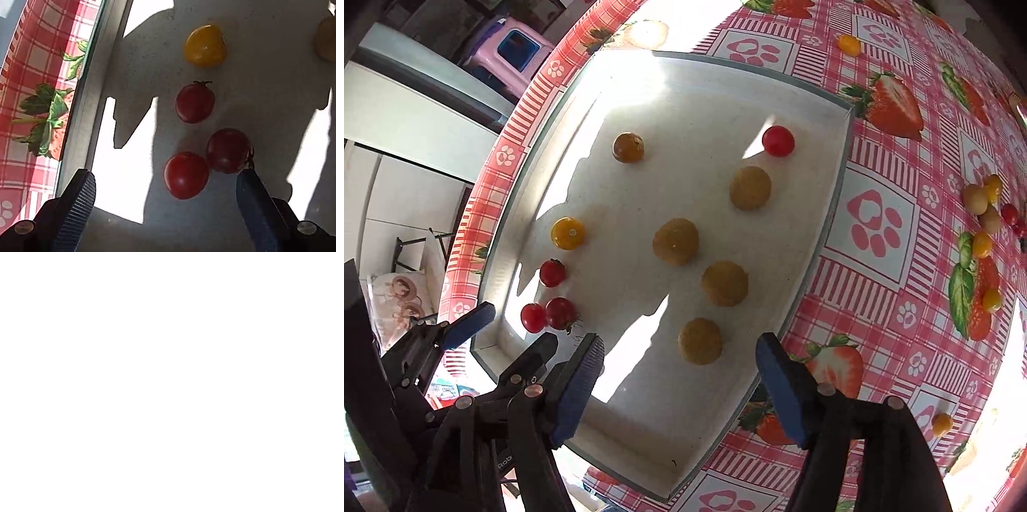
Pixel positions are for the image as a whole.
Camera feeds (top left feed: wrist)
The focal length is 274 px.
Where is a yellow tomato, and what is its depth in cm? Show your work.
Position in the image: (204, 46)
Endpoints: (183, 52), (224, 41)
Span in the image = sqrt((224 - 183)^2 + (52 - 41)^2) = 42 px
True span: about 2.3 cm
Depth = focal length * true span / span in the image = 274 * 2.3 / 42 = 15.0 cm
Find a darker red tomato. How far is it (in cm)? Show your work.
Position in the image: (228, 149)
Endpoints: (220, 172), (235, 129)
Span in the image = sqrt((235 - 220)^2 + (172 - 129)^2) = 46 px
True span: about 2.3 cm
Depth = focal length * true span / span in the image = 274 * 2.3 / 46 = 13.7 cm
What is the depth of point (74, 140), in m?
0.126
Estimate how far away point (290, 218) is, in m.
0.079
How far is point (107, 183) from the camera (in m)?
0.147
